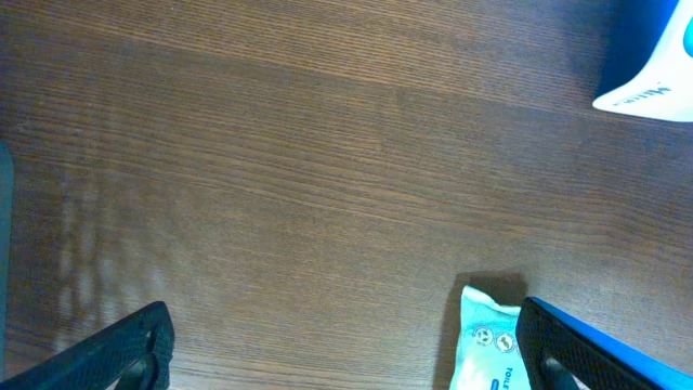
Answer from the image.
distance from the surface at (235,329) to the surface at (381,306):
12.5cm.
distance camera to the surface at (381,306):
29.3cm.
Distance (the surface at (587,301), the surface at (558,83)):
18.0cm.
